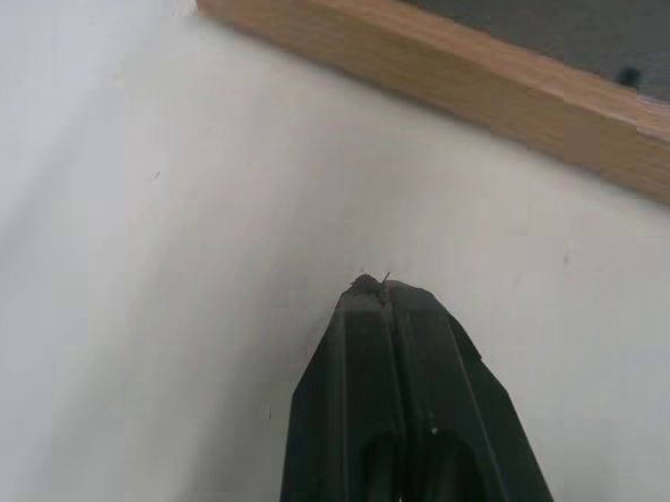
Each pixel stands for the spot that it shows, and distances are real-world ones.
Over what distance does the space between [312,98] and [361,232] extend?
0.040 meters

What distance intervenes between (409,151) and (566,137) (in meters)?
0.038

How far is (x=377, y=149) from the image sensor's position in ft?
0.384

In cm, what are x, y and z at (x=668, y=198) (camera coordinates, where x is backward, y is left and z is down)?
(-11.0, -8.4, -1.3)

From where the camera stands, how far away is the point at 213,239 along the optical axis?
111mm

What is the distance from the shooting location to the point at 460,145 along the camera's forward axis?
0.118 metres

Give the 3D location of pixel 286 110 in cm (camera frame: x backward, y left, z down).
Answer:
(-12.0, 1.3, -3.8)

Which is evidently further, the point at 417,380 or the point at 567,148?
the point at 567,148

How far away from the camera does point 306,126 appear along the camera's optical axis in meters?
0.119

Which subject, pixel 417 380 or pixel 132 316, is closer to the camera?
pixel 417 380

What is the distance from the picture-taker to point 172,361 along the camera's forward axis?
0.101m

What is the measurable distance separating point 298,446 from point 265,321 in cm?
4.6

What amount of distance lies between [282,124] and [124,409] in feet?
0.259

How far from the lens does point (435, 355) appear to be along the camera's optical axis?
6.6cm

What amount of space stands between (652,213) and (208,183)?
114 millimetres

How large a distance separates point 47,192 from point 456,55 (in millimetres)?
108

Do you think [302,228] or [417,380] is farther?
[302,228]

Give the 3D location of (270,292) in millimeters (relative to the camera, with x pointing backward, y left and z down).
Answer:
(-106, 15, 10)

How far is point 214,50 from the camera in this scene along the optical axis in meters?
0.126

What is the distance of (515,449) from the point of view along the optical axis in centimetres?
5.8

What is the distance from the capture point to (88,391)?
10.1cm
